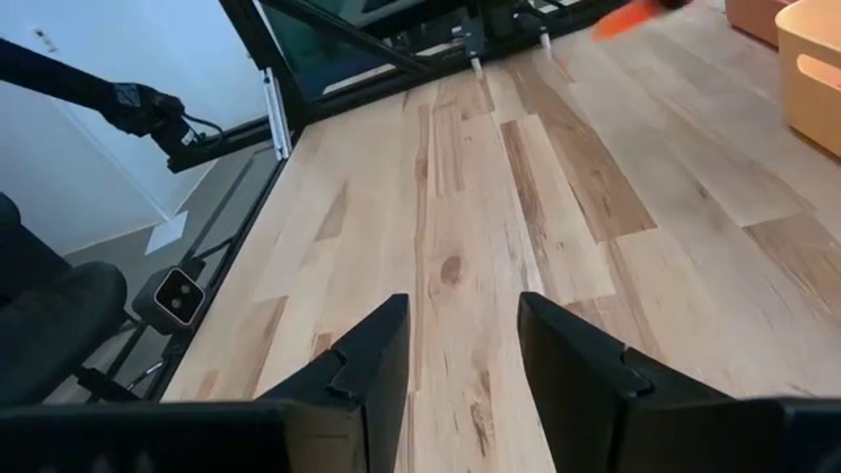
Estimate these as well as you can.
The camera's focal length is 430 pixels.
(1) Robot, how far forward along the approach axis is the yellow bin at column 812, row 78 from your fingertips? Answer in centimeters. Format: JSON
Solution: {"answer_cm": 19.9}
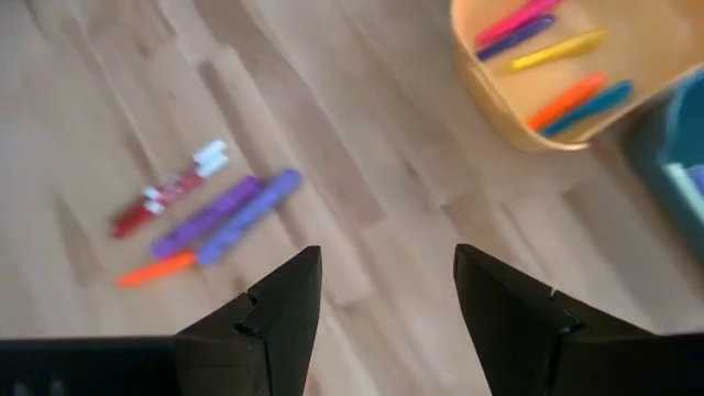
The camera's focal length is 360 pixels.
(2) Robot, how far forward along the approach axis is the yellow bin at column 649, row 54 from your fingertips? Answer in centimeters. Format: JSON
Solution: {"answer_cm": 22.9}
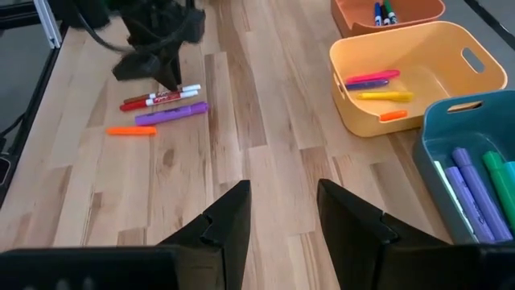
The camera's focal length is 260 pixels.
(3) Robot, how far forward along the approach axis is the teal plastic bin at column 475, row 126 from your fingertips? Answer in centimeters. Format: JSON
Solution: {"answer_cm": 25.2}
